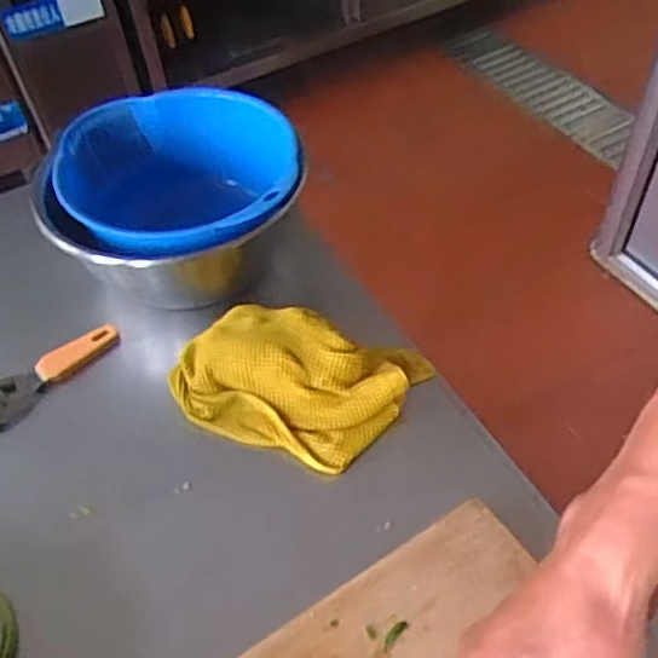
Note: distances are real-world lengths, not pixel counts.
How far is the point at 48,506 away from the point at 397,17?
2.552 m

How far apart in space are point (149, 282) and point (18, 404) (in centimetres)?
17.3

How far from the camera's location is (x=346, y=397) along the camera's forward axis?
0.623 m

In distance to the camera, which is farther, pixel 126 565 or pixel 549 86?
pixel 549 86

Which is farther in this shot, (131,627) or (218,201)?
(218,201)

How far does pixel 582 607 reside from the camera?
33.4 centimetres

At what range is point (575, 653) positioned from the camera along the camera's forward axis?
328mm

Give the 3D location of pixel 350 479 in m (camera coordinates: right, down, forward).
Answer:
(0.019, 0.133, 0.613)

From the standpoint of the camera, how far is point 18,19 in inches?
77.69

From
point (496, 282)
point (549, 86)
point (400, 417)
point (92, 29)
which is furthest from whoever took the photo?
point (549, 86)

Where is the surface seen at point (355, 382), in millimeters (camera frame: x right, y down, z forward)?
(24, 49, 629)

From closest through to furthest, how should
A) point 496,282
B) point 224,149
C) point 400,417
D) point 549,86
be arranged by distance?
1. point 400,417
2. point 224,149
3. point 496,282
4. point 549,86

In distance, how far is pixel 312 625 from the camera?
50.2 centimetres

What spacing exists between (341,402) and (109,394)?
23.9 cm

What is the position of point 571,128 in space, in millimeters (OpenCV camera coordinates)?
(791, -653, 2263)

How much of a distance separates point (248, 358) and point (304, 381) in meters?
0.057

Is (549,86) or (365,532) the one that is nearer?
(365,532)

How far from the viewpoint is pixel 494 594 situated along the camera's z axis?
0.507 metres

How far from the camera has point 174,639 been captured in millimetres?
599

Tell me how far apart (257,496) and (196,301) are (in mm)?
239

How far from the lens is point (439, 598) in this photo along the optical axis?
1.669 ft

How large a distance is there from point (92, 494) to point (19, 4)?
184.5 cm

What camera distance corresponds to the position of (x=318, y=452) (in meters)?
0.611
